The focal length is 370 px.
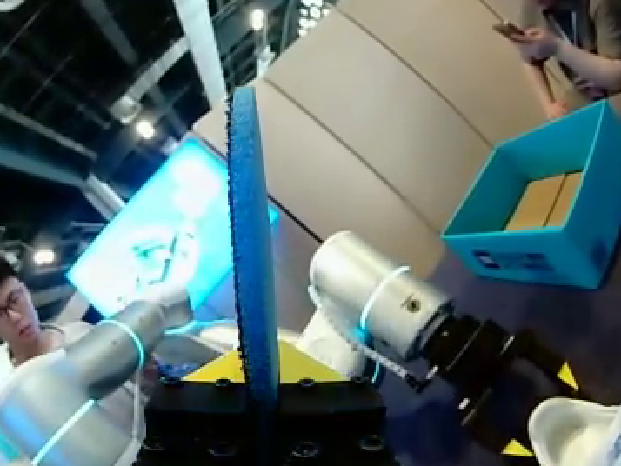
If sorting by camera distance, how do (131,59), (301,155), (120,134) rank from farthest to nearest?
(120,134), (131,59), (301,155)

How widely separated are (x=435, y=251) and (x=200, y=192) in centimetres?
152.4

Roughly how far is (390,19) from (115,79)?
5314 millimetres

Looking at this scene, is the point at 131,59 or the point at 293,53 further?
the point at 131,59

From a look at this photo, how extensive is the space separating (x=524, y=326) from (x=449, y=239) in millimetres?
258

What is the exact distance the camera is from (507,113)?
2.376 metres

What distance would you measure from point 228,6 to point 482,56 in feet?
18.041

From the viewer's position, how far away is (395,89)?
7.731 feet

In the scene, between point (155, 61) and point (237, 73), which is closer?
point (155, 61)

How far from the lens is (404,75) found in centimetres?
236.5

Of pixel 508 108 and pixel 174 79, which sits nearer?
pixel 508 108

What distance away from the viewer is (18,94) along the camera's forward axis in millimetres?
3940

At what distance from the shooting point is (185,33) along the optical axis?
17.406 feet

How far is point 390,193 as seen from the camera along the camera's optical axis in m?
2.340

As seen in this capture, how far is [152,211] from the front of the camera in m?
1.765

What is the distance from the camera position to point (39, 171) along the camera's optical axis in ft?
16.146

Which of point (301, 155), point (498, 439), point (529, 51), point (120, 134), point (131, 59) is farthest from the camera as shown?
point (120, 134)

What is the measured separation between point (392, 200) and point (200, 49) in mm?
5339

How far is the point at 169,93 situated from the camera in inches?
258.62

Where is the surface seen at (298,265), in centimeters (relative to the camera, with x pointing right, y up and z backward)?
(-6.7, -18.2, -206.8)

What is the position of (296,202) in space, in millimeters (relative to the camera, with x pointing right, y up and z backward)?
(-78, 173, -2084)

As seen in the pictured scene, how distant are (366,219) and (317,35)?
51.46 inches

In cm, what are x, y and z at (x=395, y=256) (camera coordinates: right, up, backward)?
(52.6, -14.7, -221.8)
